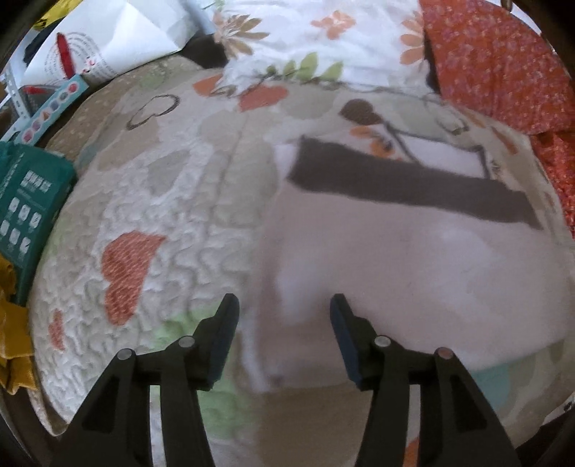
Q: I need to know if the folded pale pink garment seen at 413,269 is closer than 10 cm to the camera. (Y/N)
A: N.
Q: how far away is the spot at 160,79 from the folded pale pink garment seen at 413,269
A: 63.7 cm.
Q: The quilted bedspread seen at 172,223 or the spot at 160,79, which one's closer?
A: The quilted bedspread seen at 172,223.
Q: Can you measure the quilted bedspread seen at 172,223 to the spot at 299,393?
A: 18.0 cm.
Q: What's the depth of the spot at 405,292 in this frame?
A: 14.4 cm.
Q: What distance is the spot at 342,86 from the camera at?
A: 31.3 cm.
